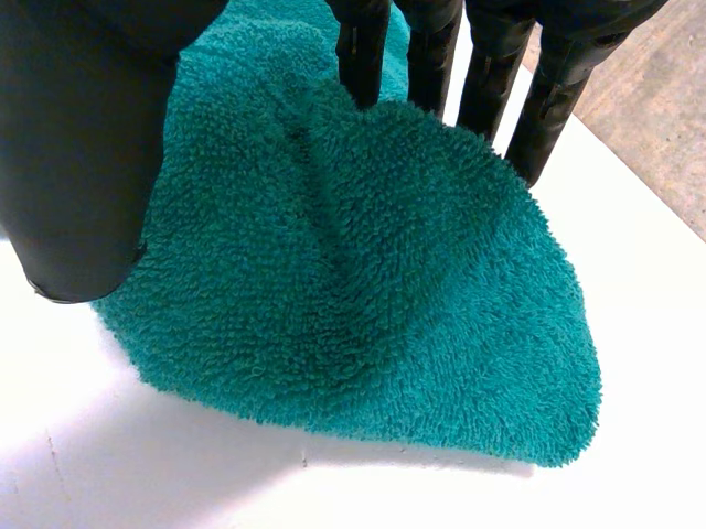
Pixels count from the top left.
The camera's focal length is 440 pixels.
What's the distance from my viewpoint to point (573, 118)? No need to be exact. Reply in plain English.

Estimated at 25 inches.

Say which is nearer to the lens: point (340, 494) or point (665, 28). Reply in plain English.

Point (340, 494).

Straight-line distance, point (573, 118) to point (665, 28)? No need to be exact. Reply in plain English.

About 6 inches, straight-line.

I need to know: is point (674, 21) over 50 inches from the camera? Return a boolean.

False

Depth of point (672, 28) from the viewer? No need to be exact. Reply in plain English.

22 inches, roughly.

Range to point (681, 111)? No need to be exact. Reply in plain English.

Roughly 22 inches from the viewpoint.

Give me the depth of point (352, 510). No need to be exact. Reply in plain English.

Point (352, 510) sits about 5 inches away.

